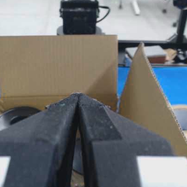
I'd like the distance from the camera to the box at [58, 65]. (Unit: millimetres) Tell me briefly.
Roughly 452 millimeters.
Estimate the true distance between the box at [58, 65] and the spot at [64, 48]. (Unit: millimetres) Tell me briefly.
Around 28 millimeters.
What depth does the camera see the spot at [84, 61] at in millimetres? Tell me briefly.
The camera is 452 millimeters from the spot at [84, 61].
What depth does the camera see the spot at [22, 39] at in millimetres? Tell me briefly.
It's about 435 millimeters away.
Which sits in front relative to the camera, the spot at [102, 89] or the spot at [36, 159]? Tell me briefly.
The spot at [36, 159] is closer to the camera.
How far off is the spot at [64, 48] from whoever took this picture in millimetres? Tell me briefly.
I'd say 443 millimeters.
